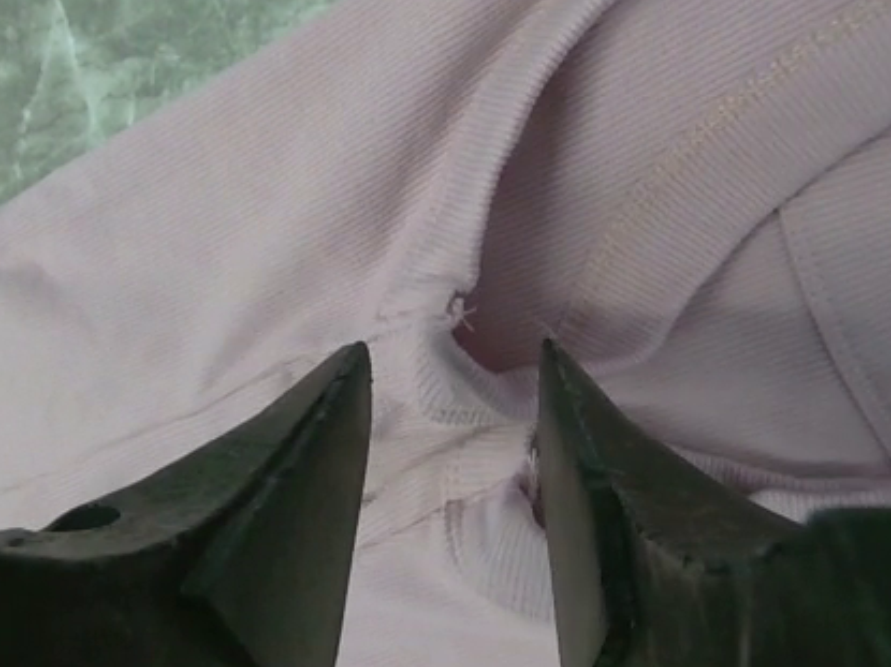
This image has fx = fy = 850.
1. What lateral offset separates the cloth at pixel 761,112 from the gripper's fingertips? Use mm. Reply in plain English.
Taken left-right from the claw, the cloth at pixel 761,112 is located 59 millimetres to the right.
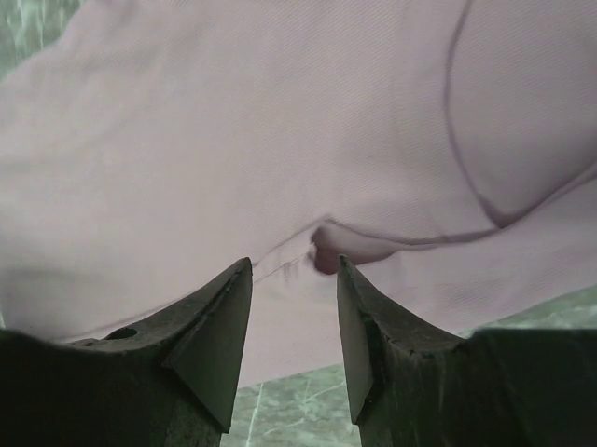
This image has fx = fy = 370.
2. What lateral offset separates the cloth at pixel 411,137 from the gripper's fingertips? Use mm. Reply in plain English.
Taken left-right from the claw, the cloth at pixel 411,137 is located 60 millimetres to the right.
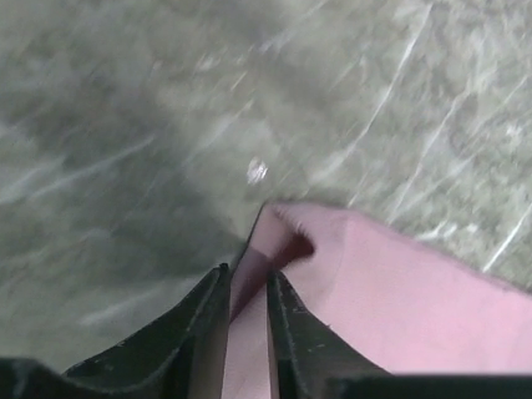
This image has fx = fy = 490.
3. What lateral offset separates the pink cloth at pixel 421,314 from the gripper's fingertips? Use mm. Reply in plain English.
Taken left-right from the claw, the pink cloth at pixel 421,314 is located 76 millimetres to the right.
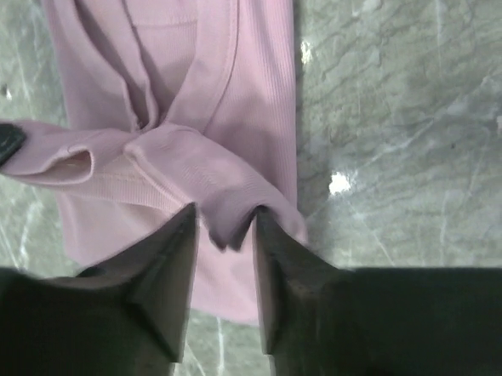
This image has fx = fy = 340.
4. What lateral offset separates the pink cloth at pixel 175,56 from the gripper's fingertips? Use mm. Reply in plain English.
Taken left-right from the claw, the pink cloth at pixel 175,56 is located 34 millimetres to the left.
